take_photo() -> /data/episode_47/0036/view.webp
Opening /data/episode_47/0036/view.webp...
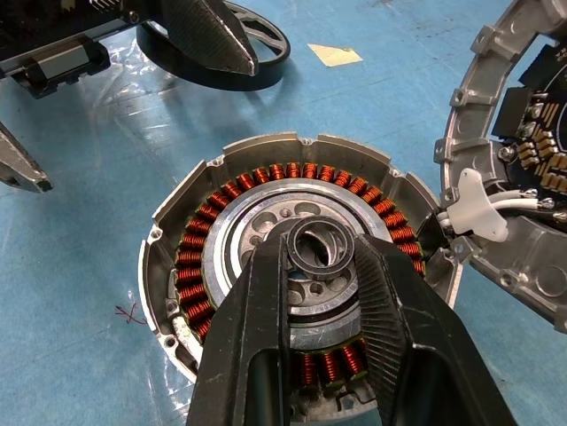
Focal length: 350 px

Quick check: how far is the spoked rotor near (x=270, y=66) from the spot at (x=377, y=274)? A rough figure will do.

~147 millimetres

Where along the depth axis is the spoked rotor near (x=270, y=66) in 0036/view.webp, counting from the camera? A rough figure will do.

~189 millimetres

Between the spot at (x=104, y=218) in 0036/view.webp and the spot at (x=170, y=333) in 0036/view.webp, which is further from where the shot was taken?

The spot at (x=104, y=218) in 0036/view.webp

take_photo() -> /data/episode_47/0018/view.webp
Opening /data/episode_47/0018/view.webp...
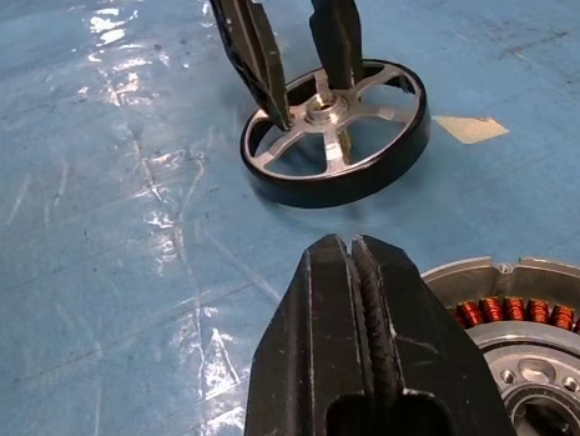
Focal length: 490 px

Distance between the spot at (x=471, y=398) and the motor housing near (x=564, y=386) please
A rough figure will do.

~81 millimetres

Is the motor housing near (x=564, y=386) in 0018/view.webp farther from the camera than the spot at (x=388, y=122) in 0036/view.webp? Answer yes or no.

No

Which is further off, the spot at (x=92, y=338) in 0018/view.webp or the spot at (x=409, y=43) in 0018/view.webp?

The spot at (x=409, y=43) in 0018/view.webp

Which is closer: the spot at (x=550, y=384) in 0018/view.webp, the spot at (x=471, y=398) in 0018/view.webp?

The spot at (x=471, y=398) in 0018/view.webp

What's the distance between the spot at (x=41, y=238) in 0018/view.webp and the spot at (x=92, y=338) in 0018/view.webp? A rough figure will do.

~67 millimetres

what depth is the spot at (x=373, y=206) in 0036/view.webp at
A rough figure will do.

~124 millimetres

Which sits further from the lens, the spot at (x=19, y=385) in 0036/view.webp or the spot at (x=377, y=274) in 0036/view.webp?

The spot at (x=19, y=385) in 0036/view.webp

